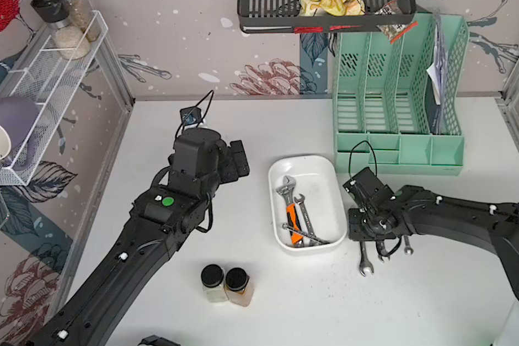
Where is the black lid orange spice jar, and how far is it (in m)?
(239, 289), 0.773 m
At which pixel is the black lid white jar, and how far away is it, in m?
(53, 7), 0.792 m
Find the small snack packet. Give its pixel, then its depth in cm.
(392, 31), 91.5 cm
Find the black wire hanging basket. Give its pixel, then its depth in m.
(267, 1), 0.965 m
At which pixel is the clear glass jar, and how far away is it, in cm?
(80, 11), 86.4 cm
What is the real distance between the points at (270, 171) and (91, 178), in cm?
51.8
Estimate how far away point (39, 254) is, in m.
0.87
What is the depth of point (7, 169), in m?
0.63
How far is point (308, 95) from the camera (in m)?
1.28
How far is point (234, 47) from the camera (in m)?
1.16
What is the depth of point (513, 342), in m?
0.61
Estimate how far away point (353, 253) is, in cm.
91.6
